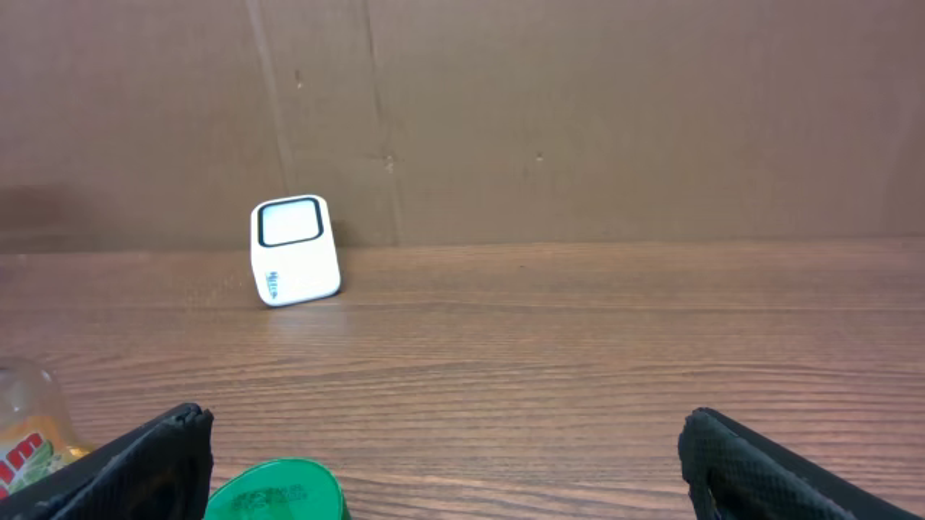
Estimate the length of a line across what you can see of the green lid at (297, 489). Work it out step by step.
True size ≈ 5.6 cm
Edge pixels: (220, 489), (340, 489)
Apparent size = 340 − 220 = 120 px
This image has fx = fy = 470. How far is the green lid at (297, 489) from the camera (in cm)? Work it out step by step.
Depth = focal length × true size / apparent size = 470 × 5.6 / 120 = 21.9 cm
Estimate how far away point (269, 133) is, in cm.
61.5
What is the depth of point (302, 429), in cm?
35.3
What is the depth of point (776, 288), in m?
0.48
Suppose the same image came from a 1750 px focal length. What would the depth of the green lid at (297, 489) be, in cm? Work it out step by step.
Depth = focal length × true size / apparent size = 1750 × 5.6 / 120 = 81.7 cm
